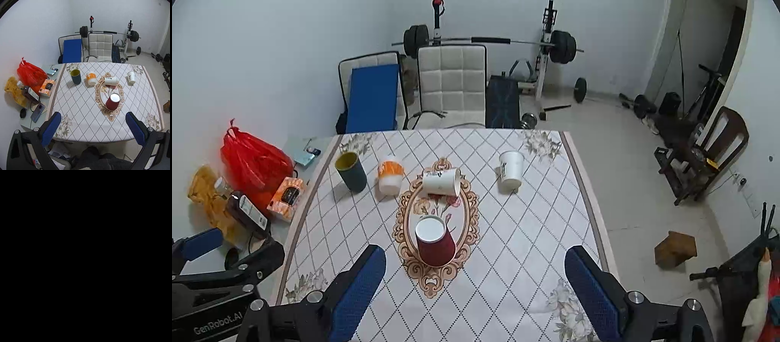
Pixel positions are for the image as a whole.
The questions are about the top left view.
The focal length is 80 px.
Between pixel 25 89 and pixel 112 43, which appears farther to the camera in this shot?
pixel 112 43

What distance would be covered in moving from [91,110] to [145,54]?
118.63 inches

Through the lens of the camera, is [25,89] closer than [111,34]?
Yes

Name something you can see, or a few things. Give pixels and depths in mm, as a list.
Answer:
- table (154,91): 523 mm

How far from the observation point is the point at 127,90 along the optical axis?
56.9cm

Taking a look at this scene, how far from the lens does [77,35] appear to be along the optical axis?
115.4 cm

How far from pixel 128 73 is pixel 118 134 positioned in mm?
490

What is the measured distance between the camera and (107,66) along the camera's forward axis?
75.3 cm

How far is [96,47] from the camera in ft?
4.229

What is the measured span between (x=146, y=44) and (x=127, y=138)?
2.979 m

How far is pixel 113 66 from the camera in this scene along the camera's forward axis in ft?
2.427

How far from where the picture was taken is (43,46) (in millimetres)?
844

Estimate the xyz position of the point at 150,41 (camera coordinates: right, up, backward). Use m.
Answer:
(2.165, 1.550, -1.738)

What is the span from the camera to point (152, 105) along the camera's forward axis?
17.86 inches

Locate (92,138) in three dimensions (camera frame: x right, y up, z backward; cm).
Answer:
(4.0, -31.7, -39.6)

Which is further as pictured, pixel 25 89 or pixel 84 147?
pixel 84 147

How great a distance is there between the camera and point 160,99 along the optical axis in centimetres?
113.1

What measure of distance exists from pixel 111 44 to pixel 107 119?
1206 mm
